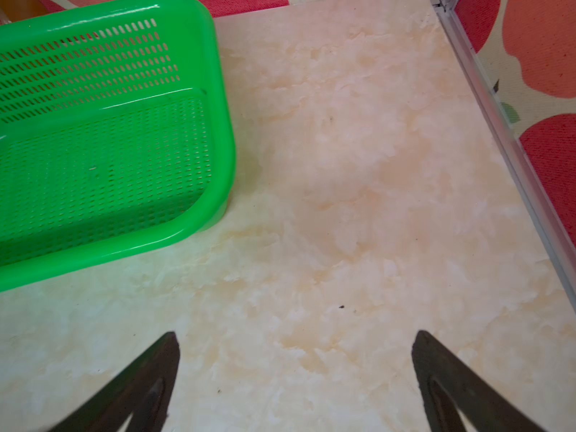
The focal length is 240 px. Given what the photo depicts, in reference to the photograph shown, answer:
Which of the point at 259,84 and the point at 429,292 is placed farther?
the point at 259,84

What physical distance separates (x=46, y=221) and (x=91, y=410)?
0.339 metres

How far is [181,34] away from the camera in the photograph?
0.286 meters

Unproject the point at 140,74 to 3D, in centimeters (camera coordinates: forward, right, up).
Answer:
(31.7, -19.3, 17.4)

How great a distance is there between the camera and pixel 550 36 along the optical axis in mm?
262

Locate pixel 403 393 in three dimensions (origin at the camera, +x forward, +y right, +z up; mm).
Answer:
(219, 104, -149)

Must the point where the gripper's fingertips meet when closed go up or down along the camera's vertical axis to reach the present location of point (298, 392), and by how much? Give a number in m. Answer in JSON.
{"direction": "down", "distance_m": 0.103}

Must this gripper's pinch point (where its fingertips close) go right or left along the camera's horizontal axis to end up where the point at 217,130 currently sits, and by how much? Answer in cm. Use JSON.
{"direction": "left", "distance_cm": 6.3}

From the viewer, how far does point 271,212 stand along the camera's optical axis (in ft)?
0.927

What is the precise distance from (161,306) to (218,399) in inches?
4.06

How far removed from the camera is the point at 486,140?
292 mm

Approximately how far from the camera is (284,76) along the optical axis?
0.347 m

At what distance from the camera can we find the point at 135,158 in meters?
0.315

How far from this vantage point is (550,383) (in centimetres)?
21.2

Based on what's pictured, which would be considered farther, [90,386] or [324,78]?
[324,78]

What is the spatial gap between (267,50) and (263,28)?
0.047m

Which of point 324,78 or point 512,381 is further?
point 324,78

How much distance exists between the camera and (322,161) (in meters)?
0.298

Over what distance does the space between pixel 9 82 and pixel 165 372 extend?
0.412 metres

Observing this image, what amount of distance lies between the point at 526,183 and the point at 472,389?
1.022ft

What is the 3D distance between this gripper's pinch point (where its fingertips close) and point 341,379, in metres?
0.167

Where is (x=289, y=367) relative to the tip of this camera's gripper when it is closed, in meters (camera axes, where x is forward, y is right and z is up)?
(0.137, 0.000, -0.086)

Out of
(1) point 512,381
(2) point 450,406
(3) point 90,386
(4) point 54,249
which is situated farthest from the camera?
(4) point 54,249

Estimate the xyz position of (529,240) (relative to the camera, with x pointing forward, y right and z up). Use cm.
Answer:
(25.2, 25.4, -2.4)

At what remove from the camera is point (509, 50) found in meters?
0.299

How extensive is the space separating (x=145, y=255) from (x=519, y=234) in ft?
1.346

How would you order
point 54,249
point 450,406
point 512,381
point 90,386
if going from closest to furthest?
point 450,406 < point 512,381 < point 90,386 < point 54,249
